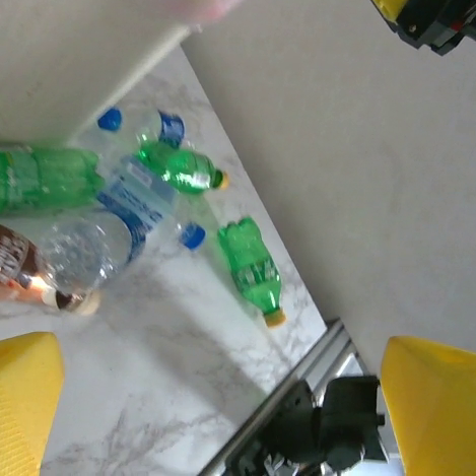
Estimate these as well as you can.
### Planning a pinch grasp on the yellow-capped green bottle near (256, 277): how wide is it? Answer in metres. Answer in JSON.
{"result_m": 0.062}

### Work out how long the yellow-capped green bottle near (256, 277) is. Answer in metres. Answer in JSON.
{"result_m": 0.159}

